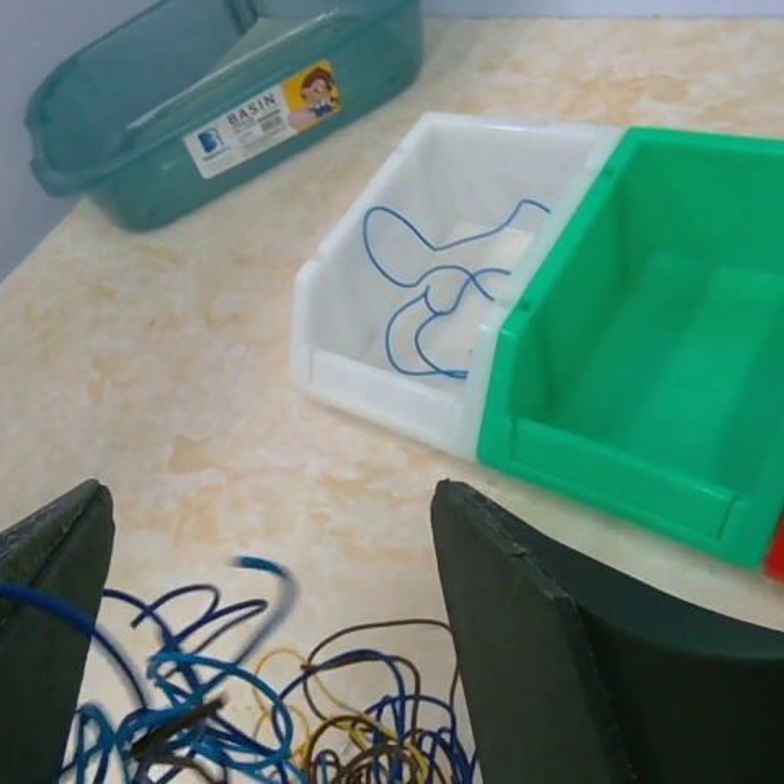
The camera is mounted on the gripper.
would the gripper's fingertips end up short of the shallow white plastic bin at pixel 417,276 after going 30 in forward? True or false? false
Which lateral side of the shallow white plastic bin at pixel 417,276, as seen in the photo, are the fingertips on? left
